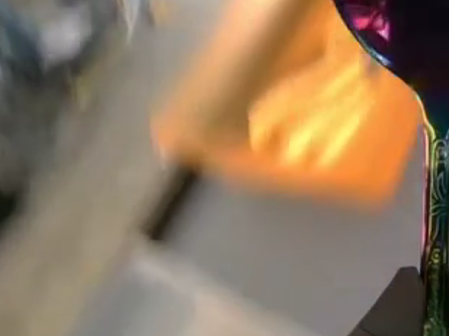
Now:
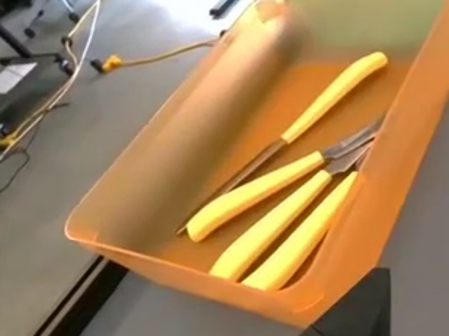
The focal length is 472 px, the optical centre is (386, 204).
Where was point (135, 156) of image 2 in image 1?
[199, 70]
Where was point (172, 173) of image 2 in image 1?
[230, 85]
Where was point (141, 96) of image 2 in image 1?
[192, 38]
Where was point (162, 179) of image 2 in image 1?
[222, 91]
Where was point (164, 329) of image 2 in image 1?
[238, 215]
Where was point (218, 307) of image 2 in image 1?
[279, 194]
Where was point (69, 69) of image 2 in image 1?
[122, 17]
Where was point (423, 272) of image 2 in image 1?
out of view
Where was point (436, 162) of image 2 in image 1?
out of view
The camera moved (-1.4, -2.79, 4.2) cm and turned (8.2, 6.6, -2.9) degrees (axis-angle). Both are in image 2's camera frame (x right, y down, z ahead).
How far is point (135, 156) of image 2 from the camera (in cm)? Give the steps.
Match in image 1: (199, 70)
Lens distortion: small
With the camera's turn undone = (199, 70) rotated by (-8.2, -6.6, 2.9) degrees = (146, 125)
Parallax in y = 125 − 156 = -31 px
Pixels from centre = 125 − 204 = -79 px
Depth = (focal length × move down − pixels from centre × move ahead) ÷ parallax = (472 × (-2.79) − (-79) × 4.2) ÷ (-31) = (-1316.88 − (-331.8)) ÷ (-31) = -985.08 ÷ (-31) = 31.8 cm
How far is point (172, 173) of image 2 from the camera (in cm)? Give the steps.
Match in image 1: (230, 85)
Lens distortion: small
With the camera's turn undone = (230, 85) rotated by (-8.2, -6.6, 2.9) degrees = (177, 142)
Parallax in y = 142 − 173 = -31 px
Pixels from centre = 142 − 204 = -62 px
Depth = (focal length × move down − pixels from centre × move ahead) ÷ parallax = (472 × (-2.79) − (-62) × 4.2) ÷ (-31) = (-1316.88 − (-260.4)) ÷ (-31) = -1056.48 ÷ (-31) = 34.1 cm
